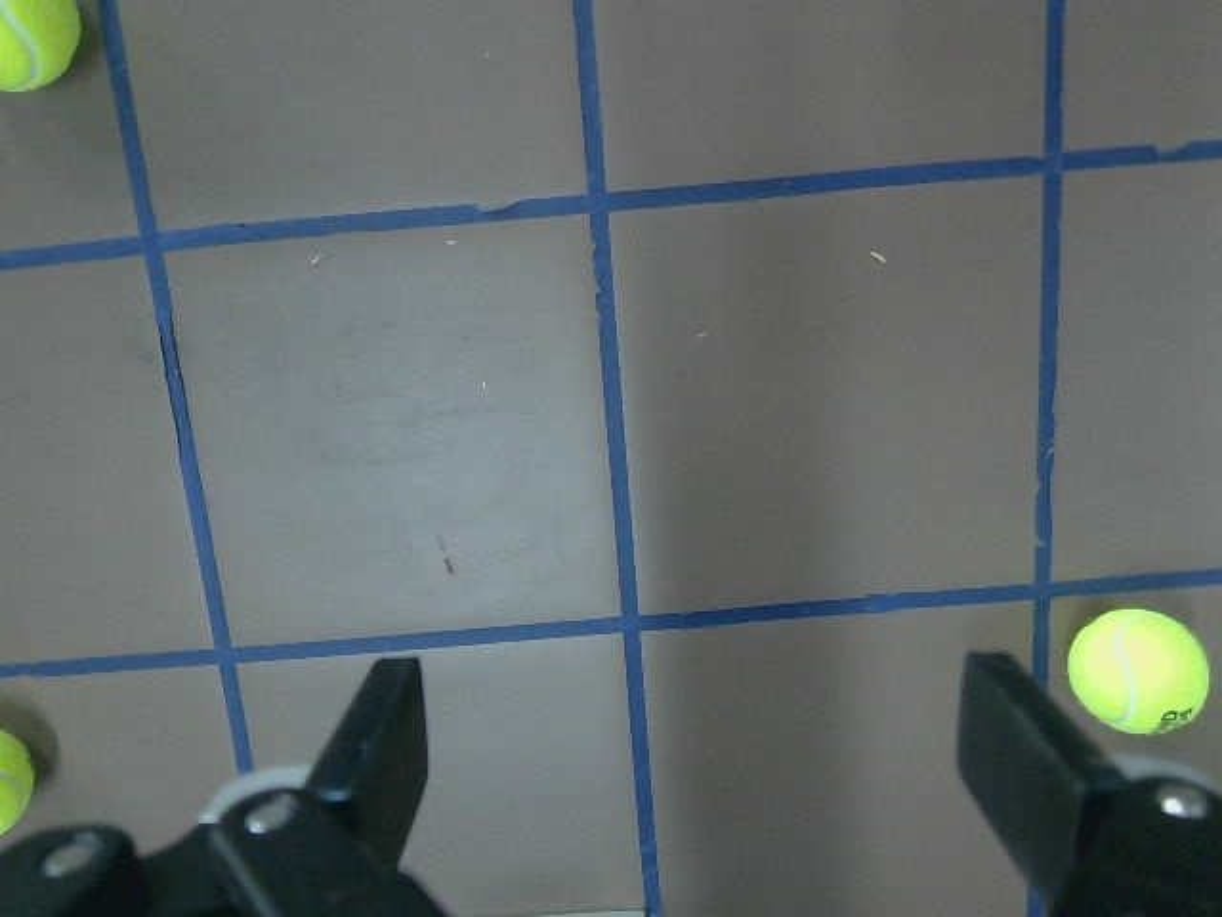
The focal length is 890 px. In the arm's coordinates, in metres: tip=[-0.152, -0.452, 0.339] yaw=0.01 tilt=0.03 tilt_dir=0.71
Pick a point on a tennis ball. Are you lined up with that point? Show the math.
Tennis ball: pixel (1138, 667)
Going straight down, the gripper lands at: (649, 409)
Gap right in the picture ~ 0.255 m
Gap up in the picture ~ -0.135 m
Picture right, in the arm's axes = (cos(yaw), sin(yaw)) = (cos(0.01), sin(0.01)) = (1.000, 0.010)
Picture up, in the arm's axes = (-sin(yaw), cos(yaw)) = (-0.010, 1.000)
Move = gap right * picture right + gap up * picture up = 0.255 * (1.000, 0.010) + (-0.135) * (-0.010, 1.000) = (0.256, -0.132) m
Target = tip + move = (-0.152, -0.452) + (0.256, -0.132) = (0.104, -0.584) m
Length of the move = sqrt(0.256**2 + (-0.132)**2) = 0.288 m
Lined up (within 0.02 m)? 0.288 >= 0.02, so no
